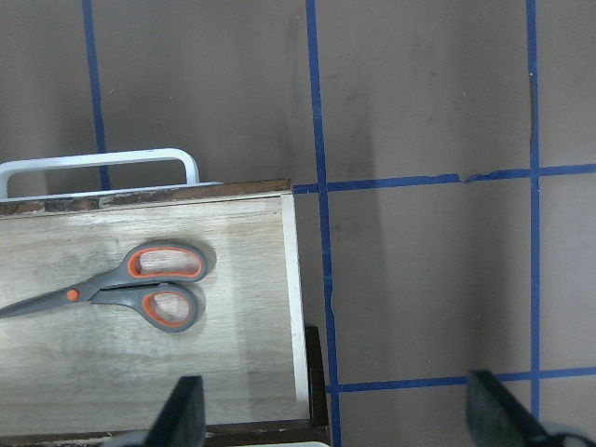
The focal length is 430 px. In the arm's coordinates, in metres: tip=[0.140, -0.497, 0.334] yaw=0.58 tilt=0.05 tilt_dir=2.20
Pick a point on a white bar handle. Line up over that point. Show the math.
White bar handle: at (9, 168)
Going straight down, the gripper lands at: (314, 260)
Gap right in the picture ≈ -0.243 m
Gap up in the picture ≈ 0.100 m
Picture right, in the arm's axes = (cos(yaw), sin(yaw)) = (cos(0.58), sin(0.58)) = (0.836, 0.548)
Picture up, in the arm's axes = (-sin(yaw), cos(yaw)) = (-0.548, 0.836)
Move = gap right × picture right + gap up × picture up = -0.243 × (0.836, 0.548) + 0.100 × (-0.548, 0.836) = (-0.258, -0.050) m
Goal = tip + move = (0.140, -0.497) + (-0.258, -0.050) = (-0.118, -0.547) m
Distance to move = √((-0.258)² + (-0.050)²) = 0.263 m
Lined up before the move (within 0.02 m)? 0.263 ≥ 0.02, so no
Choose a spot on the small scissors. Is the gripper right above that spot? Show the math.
Small scissors: at (140, 284)
Going straight down, the gripper lands at: (314, 260)
Gap right in the picture ≈ -0.153 m
Gap up in the picture ≈ -0.002 m
Picture right, in the arm's axes = (cos(yaw), sin(yaw)) = (cos(0.58), sin(0.58)) = (0.836, 0.548)
Picture up, in the arm's axes = (-sin(yaw), cos(yaw)) = (-0.548, 0.836)
Move = gap right × picture right + gap up × picture up = -0.153 × (0.836, 0.548) + (-0.002) × (-0.548, 0.836) = (-0.127, -0.086) m
Goal = tip + move = (0.140, -0.497) + (-0.127, -0.086) = (0.013, -0.583) m
Distance to move = √((-0.127)² + (-0.086)²) = 0.153 m
Lined up (within 0.02 m)? 0.153 ≥ 0.02, so no
